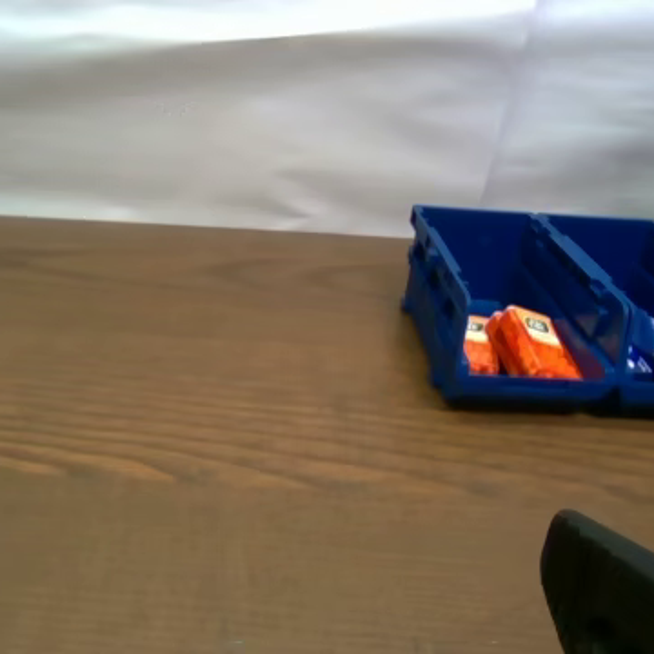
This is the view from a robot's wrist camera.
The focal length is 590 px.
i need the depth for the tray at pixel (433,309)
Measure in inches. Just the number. 16.0
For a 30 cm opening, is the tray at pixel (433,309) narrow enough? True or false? true
